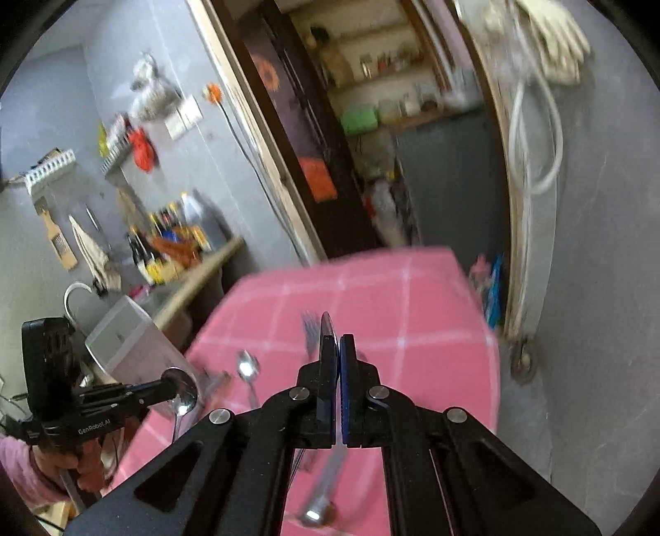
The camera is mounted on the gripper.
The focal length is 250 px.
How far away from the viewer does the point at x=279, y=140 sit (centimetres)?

72.6 centimetres.

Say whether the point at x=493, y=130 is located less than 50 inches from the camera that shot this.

Yes.

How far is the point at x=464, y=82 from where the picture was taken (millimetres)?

835 millimetres.

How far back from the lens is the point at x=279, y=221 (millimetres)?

819 millimetres.

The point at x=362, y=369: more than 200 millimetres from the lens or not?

No.

